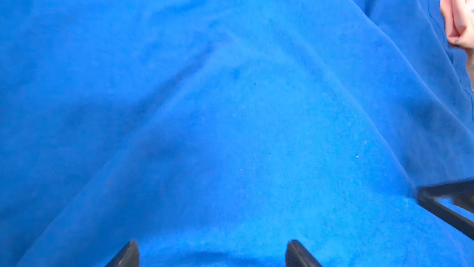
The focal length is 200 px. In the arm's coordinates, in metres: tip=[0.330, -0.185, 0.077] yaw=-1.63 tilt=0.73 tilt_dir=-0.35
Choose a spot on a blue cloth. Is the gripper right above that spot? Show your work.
Blue cloth: at (209, 108)
Spot straight below the gripper: (190, 229)
Error right in the picture ≈ 0.014 m
Error up in the picture ≈ 0.089 m
Picture right, in the arm's axes = (cos(yaw), sin(yaw)) = (cos(-1.63), sin(-1.63)) = (-0.059, -0.998)
Picture up, in the arm's axes = (-sin(yaw), cos(yaw)) = (0.998, -0.059)
Move = error right × picture right + error up × picture up = 0.014 × (-0.059, -0.998) + 0.089 × (0.998, -0.059) = (0.088, -0.019) m
New position = tip + move = (0.330, -0.185) + (0.088, -0.019) = (0.418, -0.204) m
Length of the move = √(0.088² + (-0.019)²) = 0.090 m
Lined up (within 0.02 m)? 0.090 ≥ 0.02, so no
